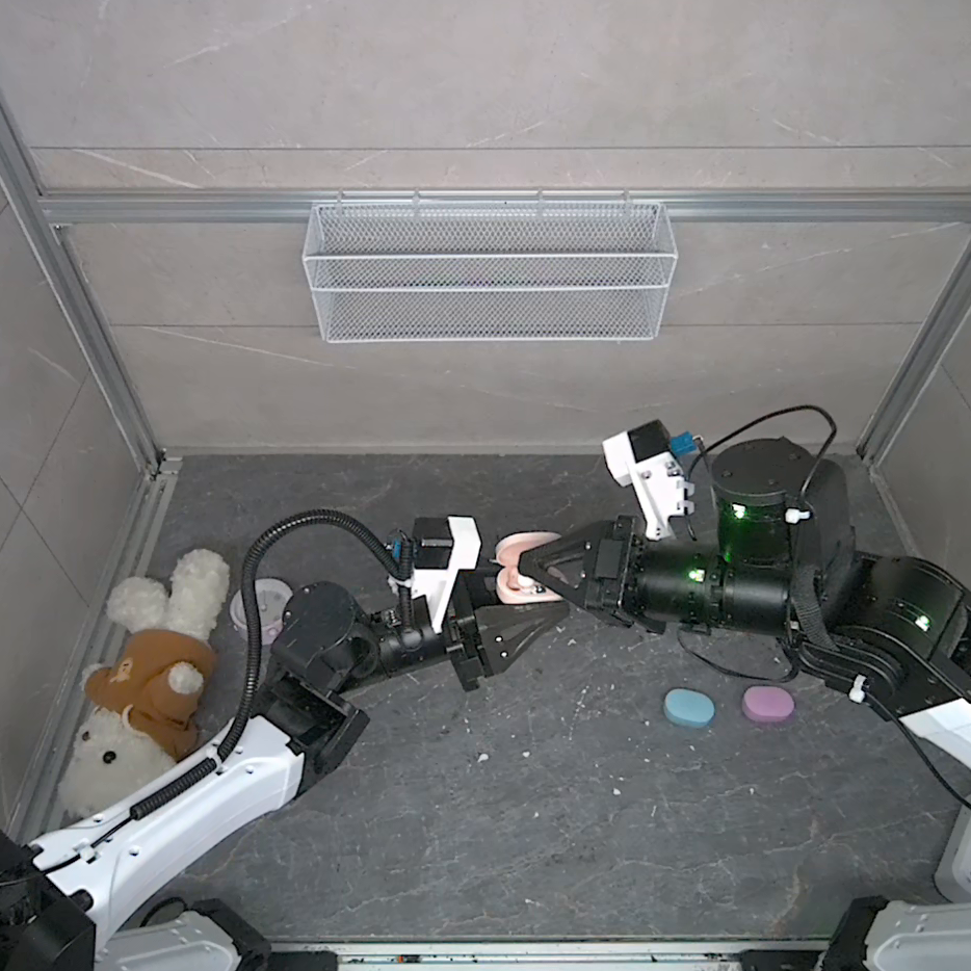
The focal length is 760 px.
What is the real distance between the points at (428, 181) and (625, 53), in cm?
26.0
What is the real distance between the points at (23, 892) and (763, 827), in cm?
73.5
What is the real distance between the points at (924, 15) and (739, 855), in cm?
92.0
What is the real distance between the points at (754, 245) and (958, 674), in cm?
74.9
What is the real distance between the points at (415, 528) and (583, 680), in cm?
48.0
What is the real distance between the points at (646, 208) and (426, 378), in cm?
40.6
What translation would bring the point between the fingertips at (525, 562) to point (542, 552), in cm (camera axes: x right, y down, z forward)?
1.1, -0.9, -1.7
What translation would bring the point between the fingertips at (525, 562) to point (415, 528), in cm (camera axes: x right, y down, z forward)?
-8.4, -2.6, -0.5
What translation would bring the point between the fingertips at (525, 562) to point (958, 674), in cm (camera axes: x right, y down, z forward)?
21.7, 4.8, -18.1
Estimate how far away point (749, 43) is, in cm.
80.8
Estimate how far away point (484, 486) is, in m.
1.192
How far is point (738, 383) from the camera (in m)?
1.164
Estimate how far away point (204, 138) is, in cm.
88.7
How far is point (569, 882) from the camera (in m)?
0.822
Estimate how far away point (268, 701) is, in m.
0.598
